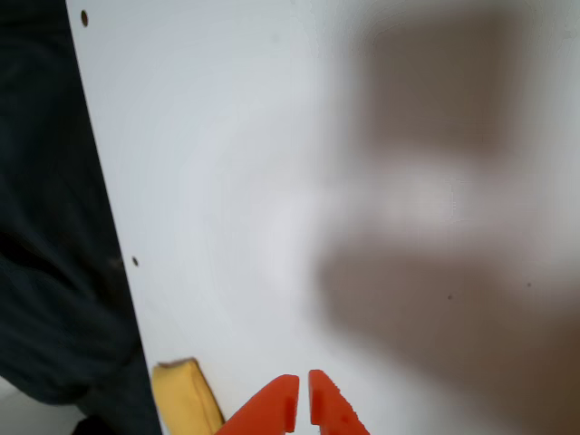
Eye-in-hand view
Q1. From the camera's point of view, is the spot at column 184, row 408 more than 10 centimetres away?
A1. yes

Q2. Could you figure out which of the spot at column 430, row 47 and the spot at column 25, row 267 is farther away? Tell me briefly.
A2. The spot at column 25, row 267, I'd say.

Q3. Can you see whether the spot at column 527, row 106 or the spot at column 179, row 40 is farther from the camera? Answer in a sentence.
A3. The farther one is the spot at column 179, row 40.

Q4. Which of the spot at column 562, row 30 and the spot at column 245, row 132 is at the front, depth-wise? Answer in a sentence.
A4. It's the spot at column 562, row 30.

